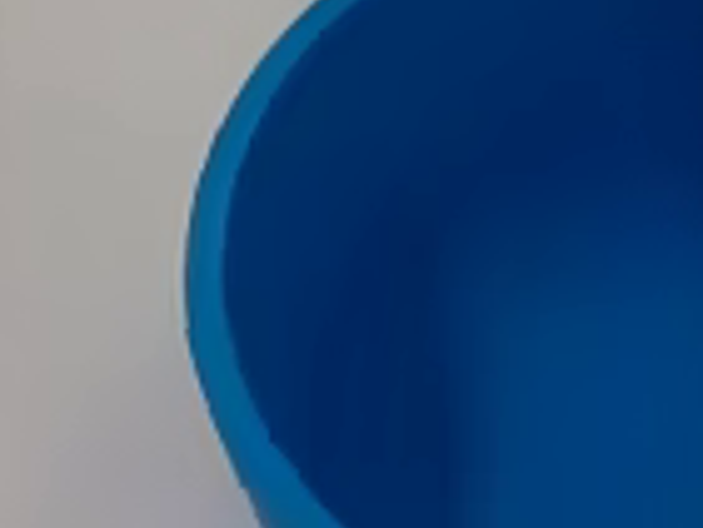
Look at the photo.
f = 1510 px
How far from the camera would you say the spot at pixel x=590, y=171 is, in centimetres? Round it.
32 cm.

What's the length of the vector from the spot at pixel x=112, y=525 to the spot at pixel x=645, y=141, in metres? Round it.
Close to 0.14 m.

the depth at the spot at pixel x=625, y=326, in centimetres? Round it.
Somewhere near 33 cm.

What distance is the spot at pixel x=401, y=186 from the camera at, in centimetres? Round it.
About 30 cm from the camera.

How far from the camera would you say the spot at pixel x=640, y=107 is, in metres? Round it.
I'd estimate 0.31 m.

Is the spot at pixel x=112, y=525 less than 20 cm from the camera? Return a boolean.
False

